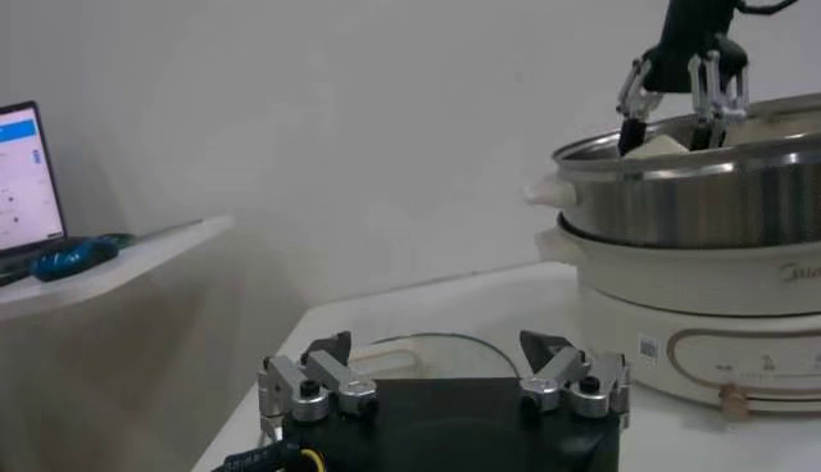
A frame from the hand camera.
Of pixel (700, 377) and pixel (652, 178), pixel (652, 178) is higher.
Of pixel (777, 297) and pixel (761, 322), pixel (777, 297) is higher.
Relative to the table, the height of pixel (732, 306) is 10cm.
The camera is 27cm above the table.
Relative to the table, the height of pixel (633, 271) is 12cm.
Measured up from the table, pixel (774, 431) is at 0cm.
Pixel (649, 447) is 0cm above the table.
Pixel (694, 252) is 15cm above the table.
